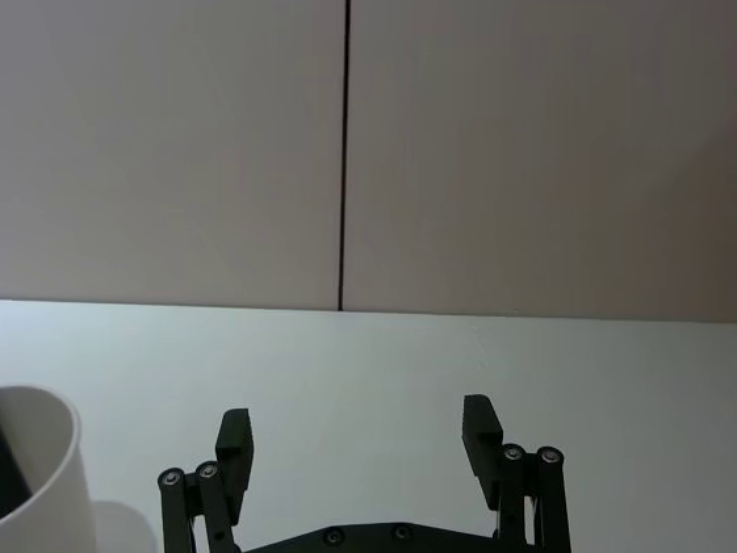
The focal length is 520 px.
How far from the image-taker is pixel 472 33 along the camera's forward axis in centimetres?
37.7

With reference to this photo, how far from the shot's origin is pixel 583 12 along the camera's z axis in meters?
0.369

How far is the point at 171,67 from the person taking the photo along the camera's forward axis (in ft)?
1.266

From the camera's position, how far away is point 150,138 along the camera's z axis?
1.368 ft

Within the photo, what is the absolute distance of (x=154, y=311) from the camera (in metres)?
0.497

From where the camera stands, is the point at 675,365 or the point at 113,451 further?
the point at 675,365

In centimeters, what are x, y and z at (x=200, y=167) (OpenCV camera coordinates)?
(-14.3, -9.3, 43.2)

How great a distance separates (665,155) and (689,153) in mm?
19

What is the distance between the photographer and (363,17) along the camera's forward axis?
1.213 feet

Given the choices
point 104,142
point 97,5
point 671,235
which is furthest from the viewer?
point 671,235

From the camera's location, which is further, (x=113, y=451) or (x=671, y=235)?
(x=671, y=235)

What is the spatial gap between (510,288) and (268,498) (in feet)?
0.957

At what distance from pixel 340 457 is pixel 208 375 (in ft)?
0.450

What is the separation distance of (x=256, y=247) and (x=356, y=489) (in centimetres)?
23.0

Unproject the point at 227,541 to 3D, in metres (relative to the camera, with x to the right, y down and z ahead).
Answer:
(-0.038, 0.072, 0.139)

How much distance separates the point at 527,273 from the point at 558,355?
8.0 centimetres

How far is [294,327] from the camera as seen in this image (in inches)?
19.20

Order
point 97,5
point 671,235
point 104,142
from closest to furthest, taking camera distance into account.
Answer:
point 97,5 → point 104,142 → point 671,235

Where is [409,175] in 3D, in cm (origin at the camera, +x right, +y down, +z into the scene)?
(3.4, -8.6, 43.9)

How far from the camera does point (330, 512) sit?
345 millimetres

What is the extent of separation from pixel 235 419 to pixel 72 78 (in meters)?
0.352

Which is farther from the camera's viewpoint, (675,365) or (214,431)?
(675,365)

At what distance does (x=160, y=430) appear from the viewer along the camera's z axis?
15.12 inches
